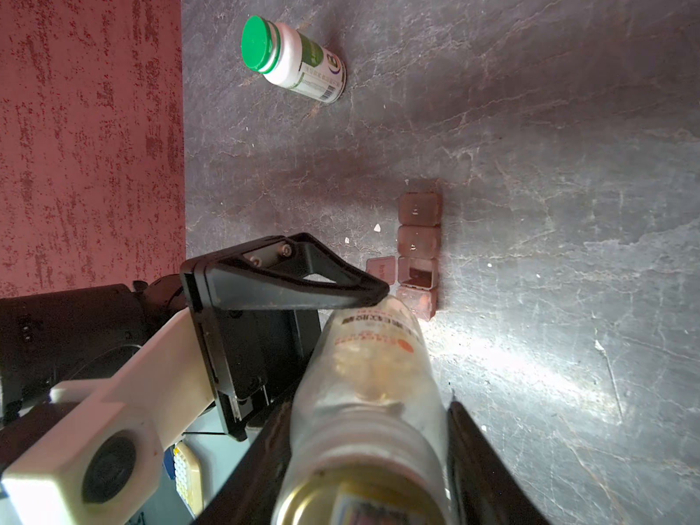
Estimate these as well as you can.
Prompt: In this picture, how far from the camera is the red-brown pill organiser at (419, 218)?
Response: 10.8 in or so.

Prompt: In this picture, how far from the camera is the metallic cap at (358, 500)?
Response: 2.4 in or so.

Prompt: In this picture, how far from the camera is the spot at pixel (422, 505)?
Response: 2.4 in or so.

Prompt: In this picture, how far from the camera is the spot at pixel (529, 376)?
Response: 9.9 in or so.

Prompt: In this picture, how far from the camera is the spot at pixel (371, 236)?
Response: 13.5 in or so.

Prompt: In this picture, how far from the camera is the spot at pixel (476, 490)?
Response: 2.7 in or so.

